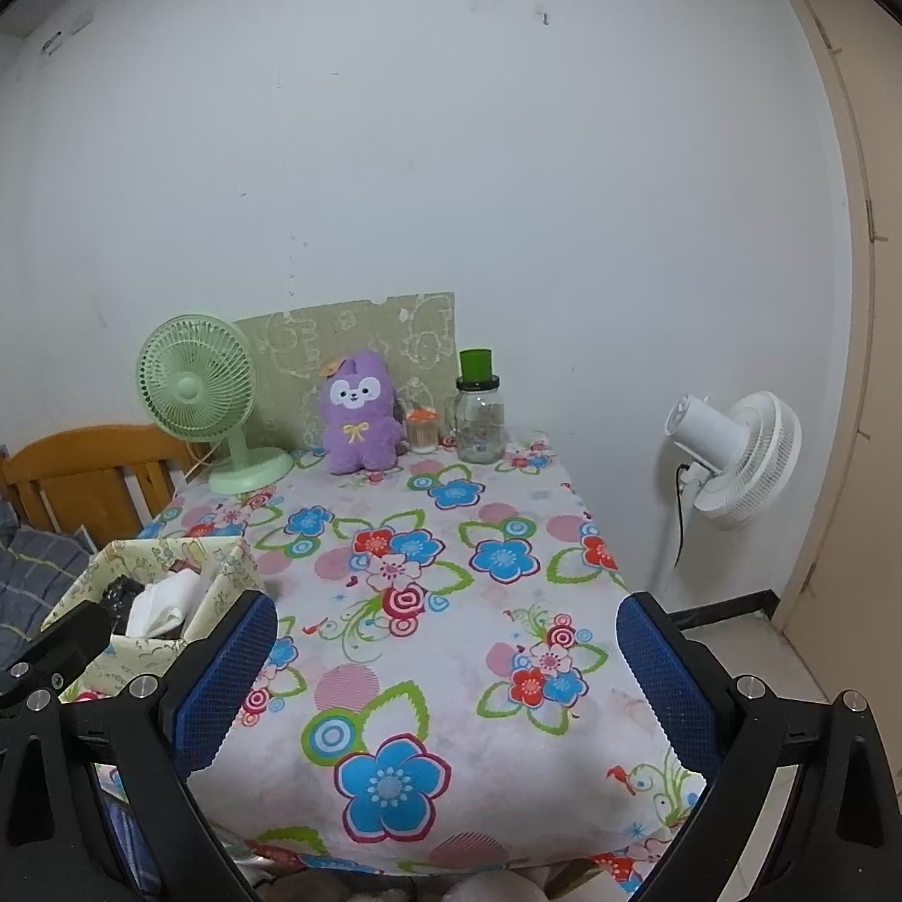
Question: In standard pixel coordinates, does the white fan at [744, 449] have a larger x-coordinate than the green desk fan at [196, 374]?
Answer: yes

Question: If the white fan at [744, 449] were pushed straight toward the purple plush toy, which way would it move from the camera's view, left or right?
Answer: left

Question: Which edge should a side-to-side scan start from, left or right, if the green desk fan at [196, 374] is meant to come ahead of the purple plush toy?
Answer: left

